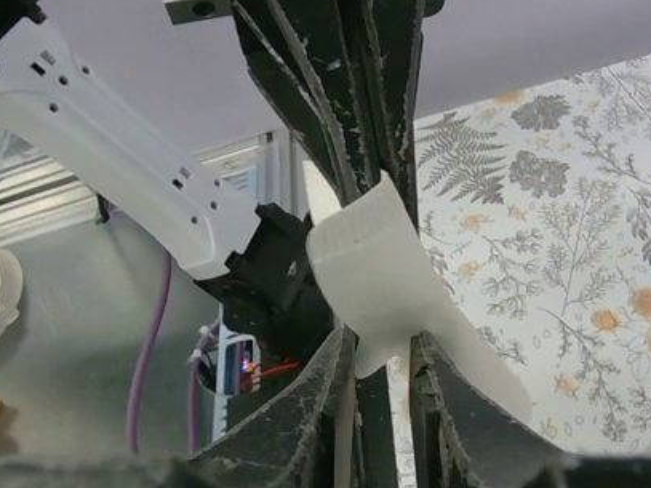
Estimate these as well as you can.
The depth gap between the spot at x=87, y=87 and the farther spot at x=127, y=335 is 10 inches.
The straight-line distance between the spot at x=543, y=82 and the spot at x=290, y=104 is 26 inches.
The image puts the spot at x=290, y=104 at a depth of 7 inches.
Of the spot at x=504, y=162 and the spot at x=139, y=167, the more remote from the camera is the spot at x=504, y=162.
A straight line from the spot at x=344, y=416 to the spot at x=127, y=335 would be 24 inches long.
